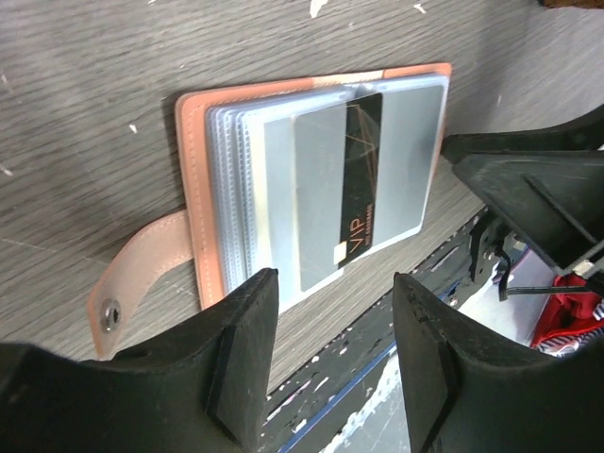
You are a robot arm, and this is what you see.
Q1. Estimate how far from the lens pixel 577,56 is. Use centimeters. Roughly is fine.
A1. 34 centimeters

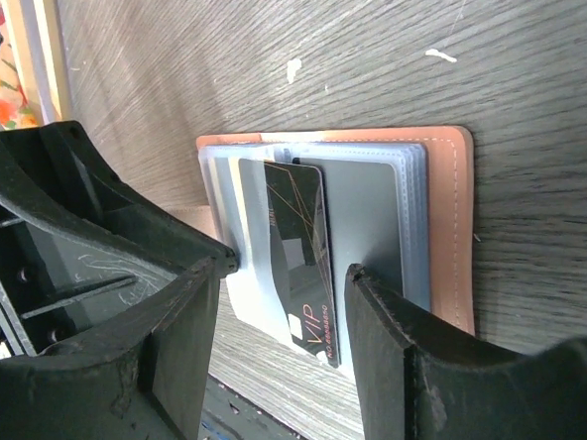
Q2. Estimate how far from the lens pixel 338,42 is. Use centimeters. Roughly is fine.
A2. 14 centimeters

